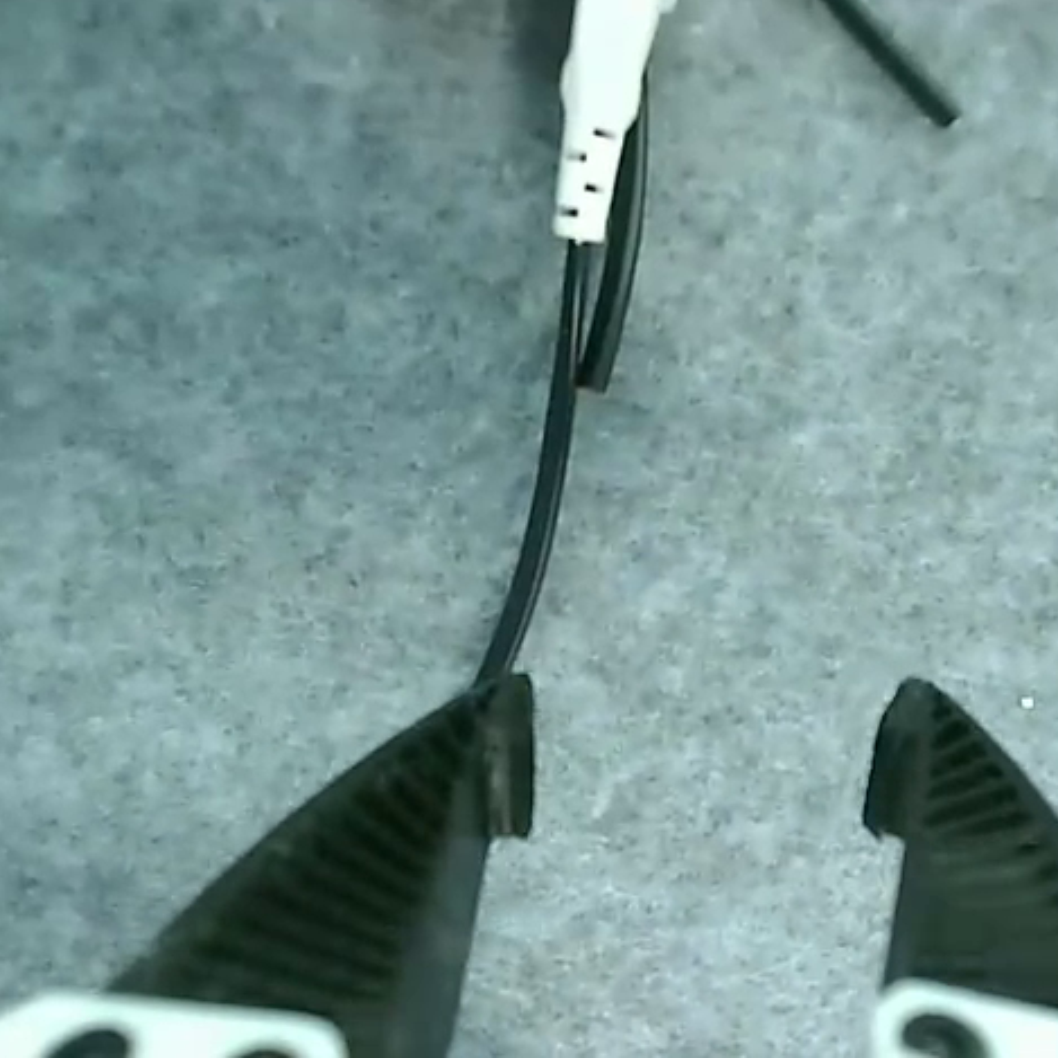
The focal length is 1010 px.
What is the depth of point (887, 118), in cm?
15.4
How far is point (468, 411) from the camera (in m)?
0.160
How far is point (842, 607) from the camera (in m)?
0.169
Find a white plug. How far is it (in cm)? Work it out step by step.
Location: (607, 91)
Edge pixels: (561, 89), (636, 112)
Span in pixels = sqrt((636 - 561)^2 + (112 - 89)^2) = 78 px
Real span: about 1.0 cm
Distance = focal length * real span / span in pixels = 1010 * 1.0 / 78 = 12.9 cm
